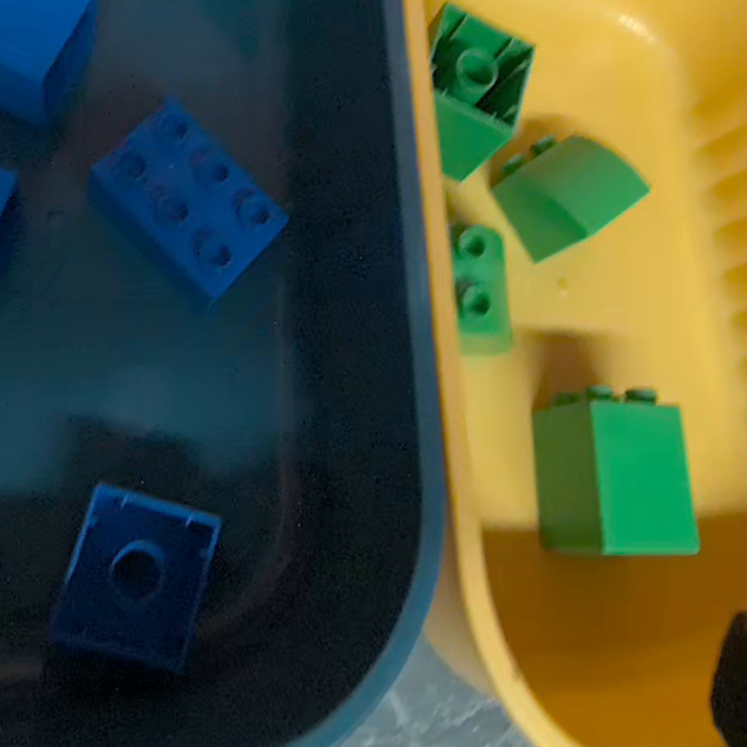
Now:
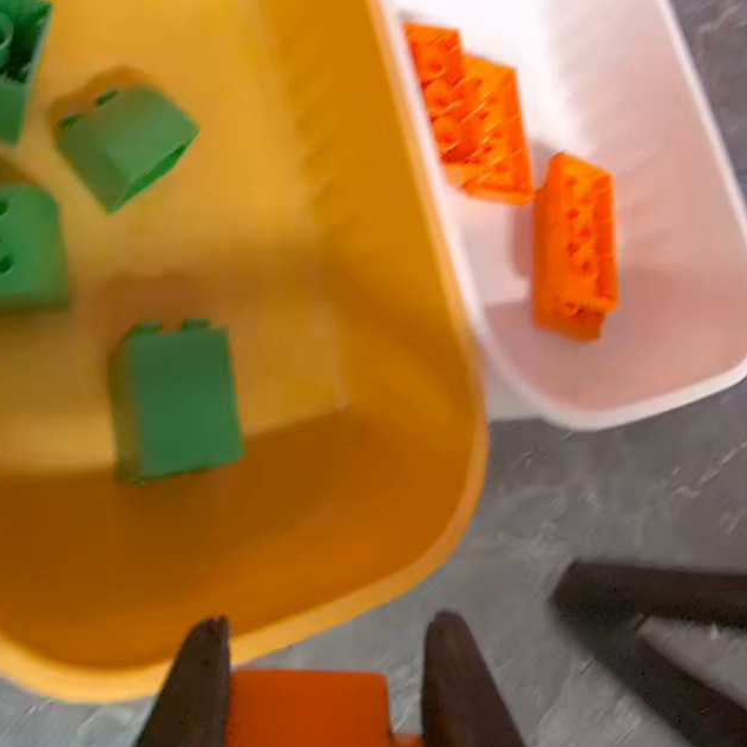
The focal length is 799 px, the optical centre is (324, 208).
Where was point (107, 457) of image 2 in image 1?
[532, 519]
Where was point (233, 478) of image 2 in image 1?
[650, 569]
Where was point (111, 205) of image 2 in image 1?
[537, 256]
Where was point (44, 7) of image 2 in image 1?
[527, 49]
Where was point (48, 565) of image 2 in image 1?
hidden
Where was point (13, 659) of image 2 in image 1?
[556, 738]
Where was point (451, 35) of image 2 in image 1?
out of view
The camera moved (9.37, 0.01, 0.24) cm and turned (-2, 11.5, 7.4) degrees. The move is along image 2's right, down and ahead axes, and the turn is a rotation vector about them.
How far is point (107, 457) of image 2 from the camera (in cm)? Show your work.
In image 1: (532, 519)
Lens distortion: small, but non-square pixels can throw off triangulation
Depth ≈ 25.5 cm
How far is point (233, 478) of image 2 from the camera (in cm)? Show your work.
In image 1: (650, 569)
Lens distortion: small, but non-square pixels can throw off triangulation
Depth ≈ 27.1 cm
